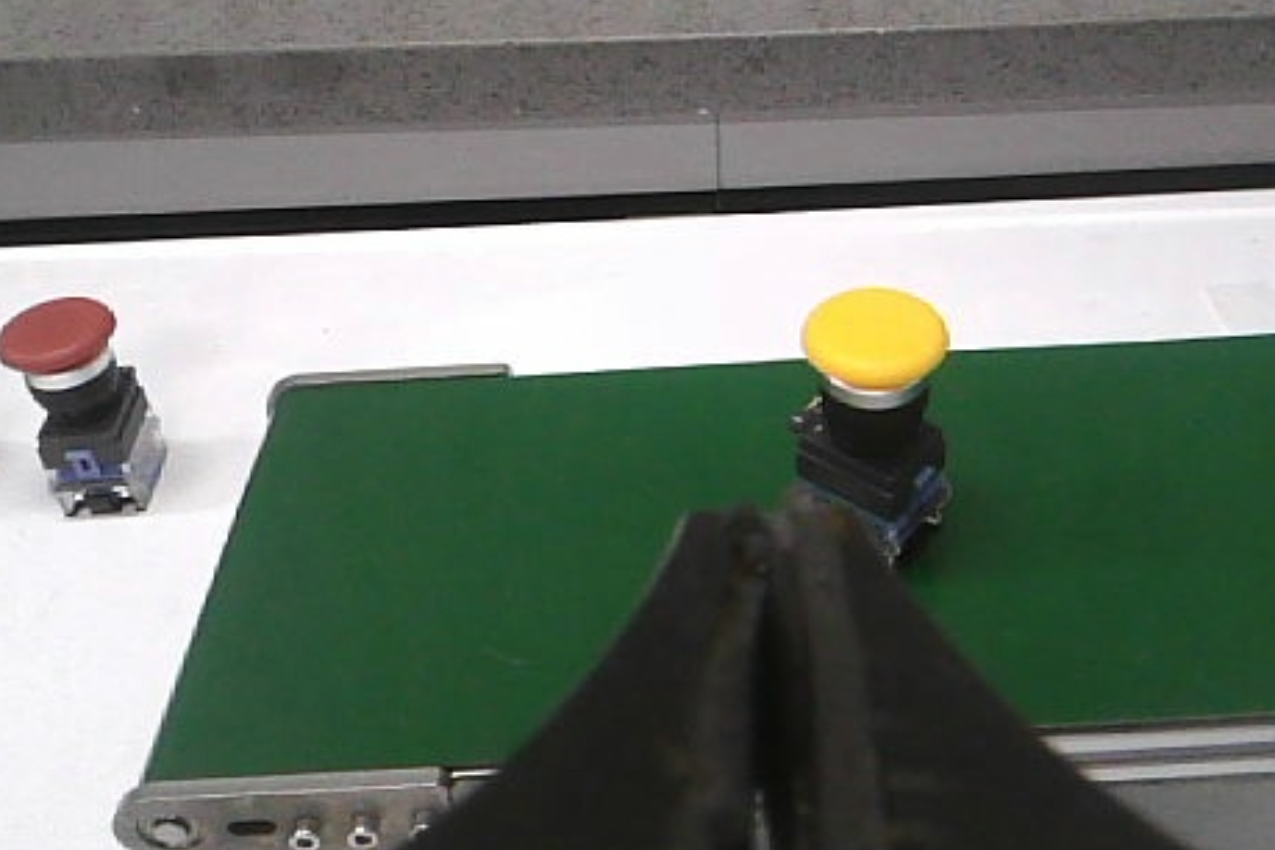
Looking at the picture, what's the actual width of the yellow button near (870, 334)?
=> 3.7 centimeters.
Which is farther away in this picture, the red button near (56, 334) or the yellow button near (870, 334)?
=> The red button.
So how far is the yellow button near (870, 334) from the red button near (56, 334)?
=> 29.7 centimeters.
